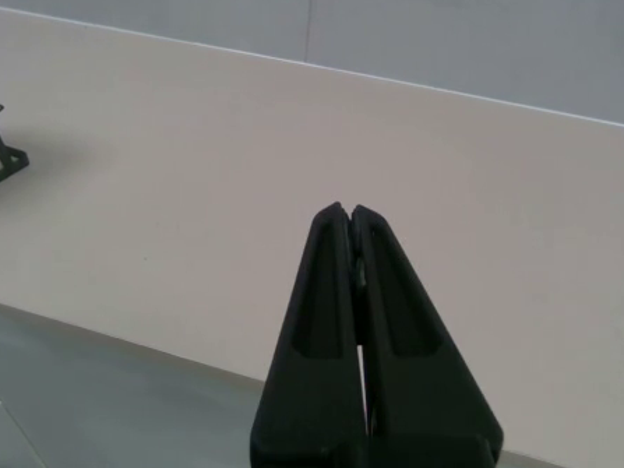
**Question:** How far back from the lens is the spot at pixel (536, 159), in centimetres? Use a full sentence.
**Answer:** In this image, the depth of the spot at pixel (536, 159) is roughly 54.4 cm.

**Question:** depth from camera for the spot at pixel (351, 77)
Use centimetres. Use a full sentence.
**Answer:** In camera coordinates, the spot at pixel (351, 77) has a depth of 70.6 cm.

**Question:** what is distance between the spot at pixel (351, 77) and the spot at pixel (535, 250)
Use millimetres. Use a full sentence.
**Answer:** The real-world distance between the spot at pixel (351, 77) and the spot at pixel (535, 250) is approximately 418 mm.

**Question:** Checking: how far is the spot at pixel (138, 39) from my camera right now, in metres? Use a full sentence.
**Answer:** Measured from the camera, the spot at pixel (138, 39) is 0.736 m away.

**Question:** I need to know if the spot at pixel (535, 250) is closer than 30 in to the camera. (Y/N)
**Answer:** Y

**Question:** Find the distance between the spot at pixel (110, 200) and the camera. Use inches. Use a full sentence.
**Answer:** Looking through the camera, the spot at pixel (110, 200) is about 16.5 in away.

